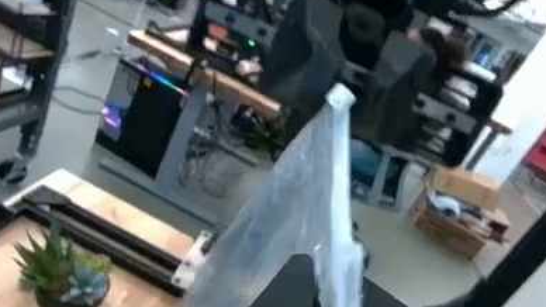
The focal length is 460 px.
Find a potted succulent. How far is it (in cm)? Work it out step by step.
Location: (62, 269)
Edges: (28, 239), (96, 306)
Size in pixels = sqrt((96 - 28)**2 + (306 - 239)**2) = 95 px
True size ~ 12.6 cm
Depth = focal length * true size / size in pixels = 460 * 12.6 / 95 = 61.0 cm
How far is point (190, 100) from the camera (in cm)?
232.3
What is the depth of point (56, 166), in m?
2.237
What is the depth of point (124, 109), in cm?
250.8
